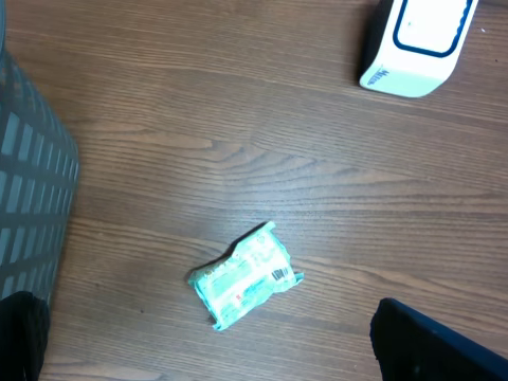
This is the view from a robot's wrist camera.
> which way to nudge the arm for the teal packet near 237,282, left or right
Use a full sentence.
The teal packet near 237,282 lies to the gripper's right.
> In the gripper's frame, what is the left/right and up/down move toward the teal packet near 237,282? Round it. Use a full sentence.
The sideways and vertical offset from the gripper's axis to the teal packet near 237,282 is 3 cm to the right and 19 cm down.
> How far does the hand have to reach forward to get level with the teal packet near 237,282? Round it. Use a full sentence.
The gripper's remaining advance to be level with the teal packet near 237,282 is 23 cm.
